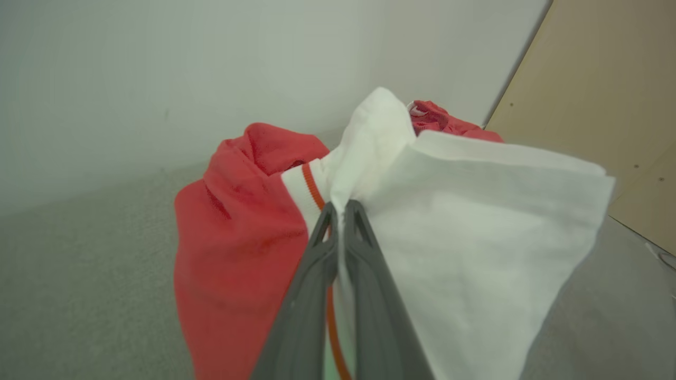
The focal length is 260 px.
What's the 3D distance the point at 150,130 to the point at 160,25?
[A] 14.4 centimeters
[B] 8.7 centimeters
[A] 14.4 centimeters
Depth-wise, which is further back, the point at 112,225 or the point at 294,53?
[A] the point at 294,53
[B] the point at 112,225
[A] the point at 294,53
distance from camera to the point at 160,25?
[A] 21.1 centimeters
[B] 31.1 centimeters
[B] 31.1 centimeters
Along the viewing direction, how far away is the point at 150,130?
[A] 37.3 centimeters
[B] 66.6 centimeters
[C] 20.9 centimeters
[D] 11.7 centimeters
[A] 37.3 centimeters
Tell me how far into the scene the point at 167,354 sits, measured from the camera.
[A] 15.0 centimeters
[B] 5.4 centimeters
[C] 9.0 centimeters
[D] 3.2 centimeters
[A] 15.0 centimeters
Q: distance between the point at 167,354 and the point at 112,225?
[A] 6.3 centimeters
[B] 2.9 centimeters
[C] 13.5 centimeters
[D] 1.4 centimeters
[C] 13.5 centimeters
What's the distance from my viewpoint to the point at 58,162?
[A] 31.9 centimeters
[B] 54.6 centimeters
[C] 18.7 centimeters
[A] 31.9 centimeters
